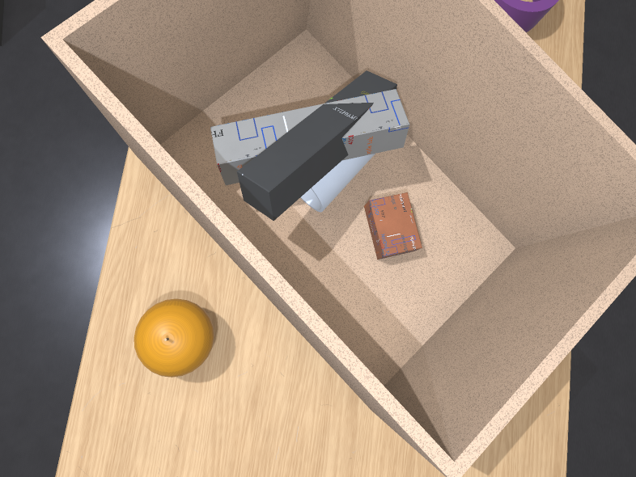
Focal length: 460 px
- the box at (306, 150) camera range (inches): 15.7
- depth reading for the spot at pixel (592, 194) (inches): 15.1
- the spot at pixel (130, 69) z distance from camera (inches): 14.5
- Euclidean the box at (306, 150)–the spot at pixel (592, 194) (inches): 9.6
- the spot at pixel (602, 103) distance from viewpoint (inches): 61.8
